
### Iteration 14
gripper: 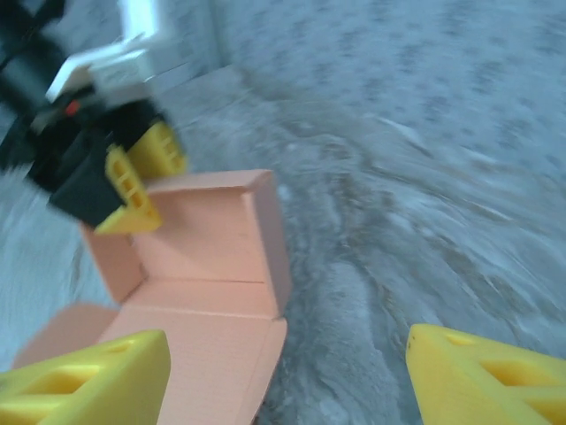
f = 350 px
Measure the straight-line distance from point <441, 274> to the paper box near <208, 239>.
24.3 cm
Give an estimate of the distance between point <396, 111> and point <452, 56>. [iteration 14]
12.6 cm

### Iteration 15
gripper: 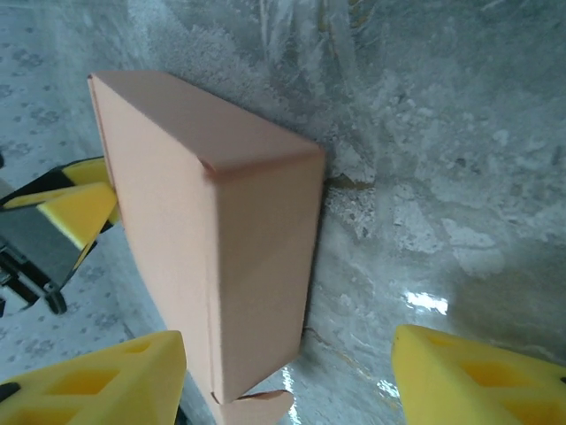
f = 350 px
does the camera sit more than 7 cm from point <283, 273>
yes
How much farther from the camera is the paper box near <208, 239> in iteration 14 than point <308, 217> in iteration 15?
16.5 cm
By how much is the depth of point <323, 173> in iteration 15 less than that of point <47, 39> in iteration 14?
9.7 cm

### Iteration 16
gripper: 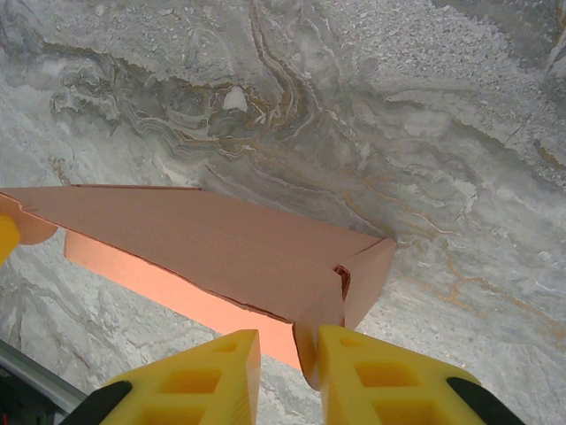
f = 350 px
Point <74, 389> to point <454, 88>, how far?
42.1 cm
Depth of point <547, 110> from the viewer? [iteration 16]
17.4 cm

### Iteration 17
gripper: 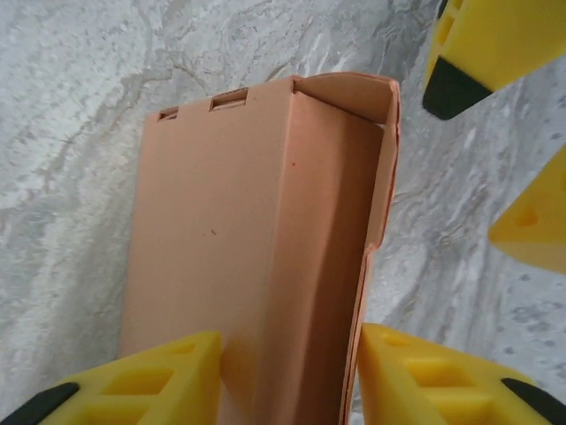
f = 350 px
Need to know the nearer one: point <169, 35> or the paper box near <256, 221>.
the paper box near <256, 221>
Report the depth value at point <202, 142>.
11.2 cm
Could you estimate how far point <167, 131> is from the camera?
13.4 cm
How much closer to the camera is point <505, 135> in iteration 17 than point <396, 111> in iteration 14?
14.2 cm
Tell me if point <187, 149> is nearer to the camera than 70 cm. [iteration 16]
yes
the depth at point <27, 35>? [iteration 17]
12.5 cm
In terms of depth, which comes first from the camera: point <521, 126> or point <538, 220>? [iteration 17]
point <538, 220>
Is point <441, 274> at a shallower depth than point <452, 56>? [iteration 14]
yes
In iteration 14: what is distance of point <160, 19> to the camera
19.8 cm
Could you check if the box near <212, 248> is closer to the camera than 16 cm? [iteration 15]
yes
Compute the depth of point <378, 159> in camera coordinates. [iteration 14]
51.0 cm
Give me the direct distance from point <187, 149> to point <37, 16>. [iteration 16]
25.0 cm
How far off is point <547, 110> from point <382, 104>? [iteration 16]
8.3 cm
